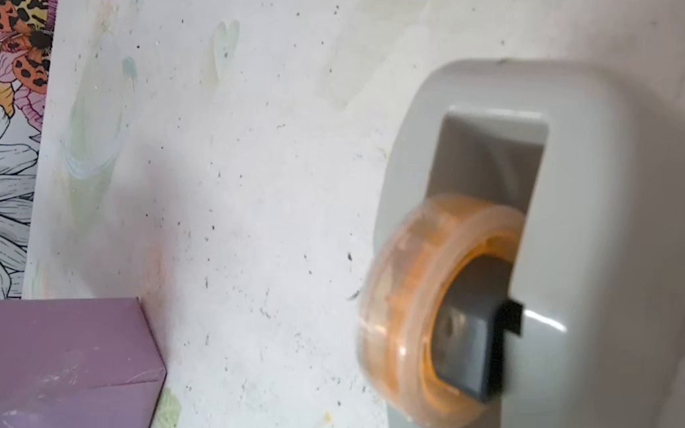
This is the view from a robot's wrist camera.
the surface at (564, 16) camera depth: 11.8 cm
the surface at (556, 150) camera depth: 6.6 cm
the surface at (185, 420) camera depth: 28.5 cm
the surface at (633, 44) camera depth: 10.3 cm
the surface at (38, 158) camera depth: 82.5 cm
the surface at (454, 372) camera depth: 7.5 cm
